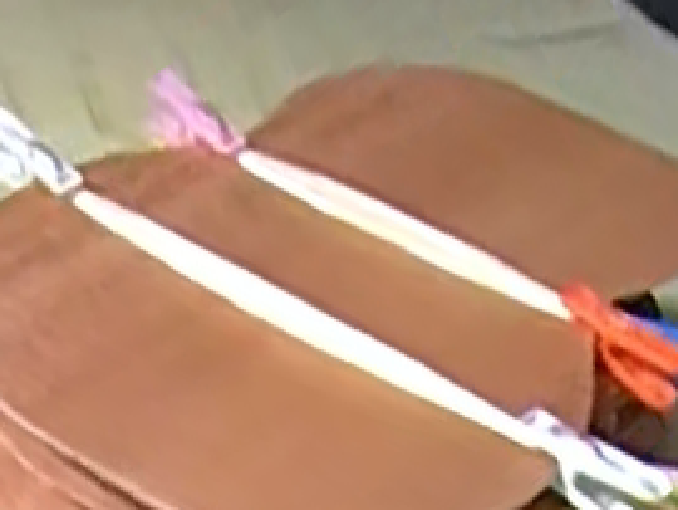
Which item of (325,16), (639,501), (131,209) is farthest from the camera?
(325,16)

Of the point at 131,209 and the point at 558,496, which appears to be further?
the point at 131,209

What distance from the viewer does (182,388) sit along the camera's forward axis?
624mm

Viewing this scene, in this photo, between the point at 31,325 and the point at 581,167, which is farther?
the point at 581,167

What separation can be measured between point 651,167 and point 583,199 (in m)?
0.033

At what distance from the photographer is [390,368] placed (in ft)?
2.048

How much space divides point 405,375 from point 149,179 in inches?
6.07

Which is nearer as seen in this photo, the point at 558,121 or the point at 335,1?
the point at 558,121

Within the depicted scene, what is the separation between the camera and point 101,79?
1151 mm

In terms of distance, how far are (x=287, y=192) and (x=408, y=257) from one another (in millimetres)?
65

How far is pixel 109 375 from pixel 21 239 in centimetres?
8.1

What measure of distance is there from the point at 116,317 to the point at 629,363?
0.192m

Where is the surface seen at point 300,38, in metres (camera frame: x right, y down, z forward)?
(-0.026, -0.144, 1.144)

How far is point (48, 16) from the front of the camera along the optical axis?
1.131 meters

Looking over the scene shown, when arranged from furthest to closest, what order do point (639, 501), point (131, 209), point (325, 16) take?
point (325, 16), point (131, 209), point (639, 501)

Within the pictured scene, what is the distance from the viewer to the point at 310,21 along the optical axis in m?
1.161

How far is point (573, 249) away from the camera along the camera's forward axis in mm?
719

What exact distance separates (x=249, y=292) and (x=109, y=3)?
0.576 m

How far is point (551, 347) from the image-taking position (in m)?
0.659

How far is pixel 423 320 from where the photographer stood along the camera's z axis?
67.6 centimetres

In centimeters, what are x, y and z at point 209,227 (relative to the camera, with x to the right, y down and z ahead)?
(-5.2, -1.1, 68.7)

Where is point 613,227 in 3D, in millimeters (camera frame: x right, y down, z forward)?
(113, -11, 721)

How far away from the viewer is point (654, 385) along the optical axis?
0.652 metres
